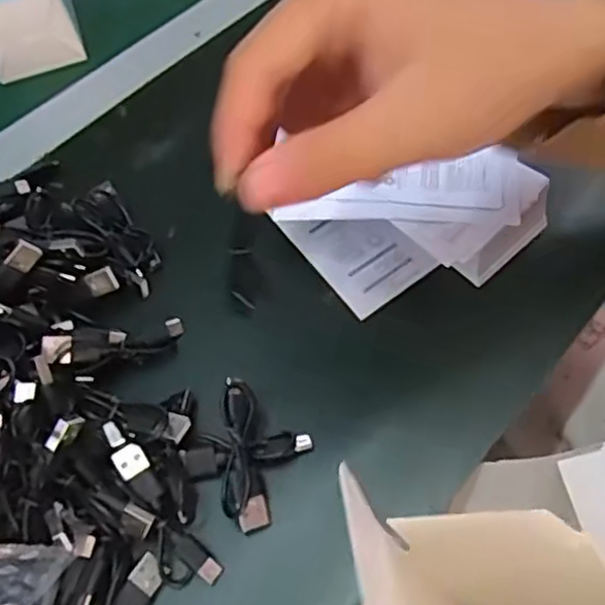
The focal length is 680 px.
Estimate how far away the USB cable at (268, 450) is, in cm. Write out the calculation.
Edge pixels: (245, 383), (245, 535)
Physical size ≈ 6.6 cm
Apparent size = 535 - 383 = 152 px
Distance = focal length · physical size / apparent size = 680 · 6.6 / 152 = 29.5 cm
